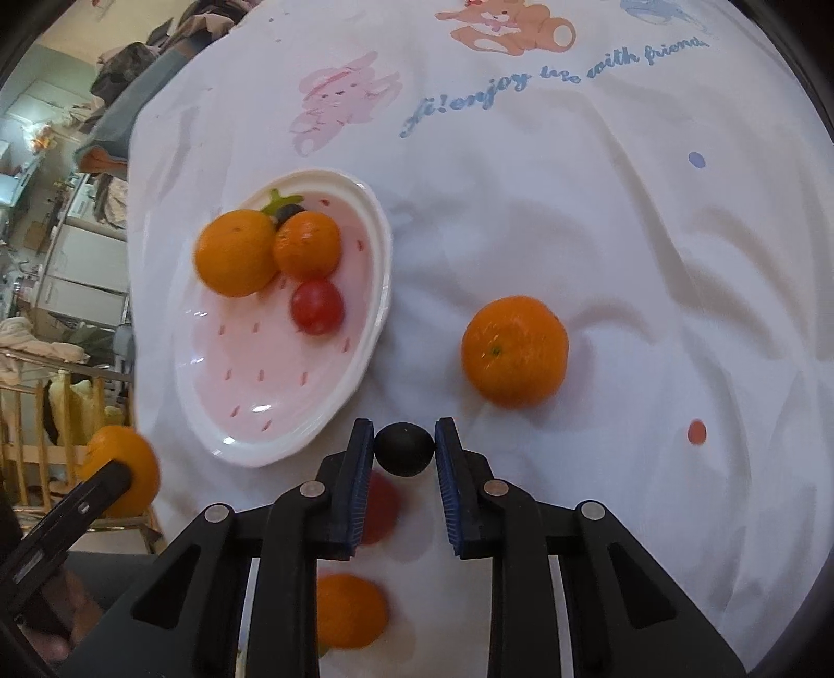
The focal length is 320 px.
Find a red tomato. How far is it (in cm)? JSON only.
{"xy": [317, 307], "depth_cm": 16.3}
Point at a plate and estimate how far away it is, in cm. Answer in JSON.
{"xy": [259, 387], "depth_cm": 20.0}
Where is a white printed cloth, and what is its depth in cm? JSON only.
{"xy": [624, 163], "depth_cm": 11.2}
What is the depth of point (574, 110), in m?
0.125
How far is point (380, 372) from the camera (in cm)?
16.1
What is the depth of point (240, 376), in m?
0.210
